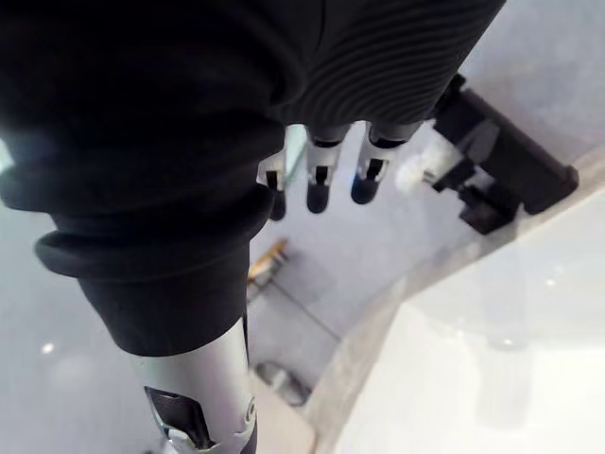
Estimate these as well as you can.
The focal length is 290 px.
In camera coordinates, the spot at (x=568, y=45) has a depth of 28.7 centimetres.
In camera coordinates, the spot at (x=413, y=233) has a depth of 50.9 centimetres.
In camera coordinates, the spot at (x=595, y=429) has a depth of 23.6 centimetres.
In camera coordinates, the spot at (x=457, y=330) has a depth of 41.2 centimetres.
In camera coordinates, the spot at (x=591, y=73) has a depth of 28.8 centimetres.
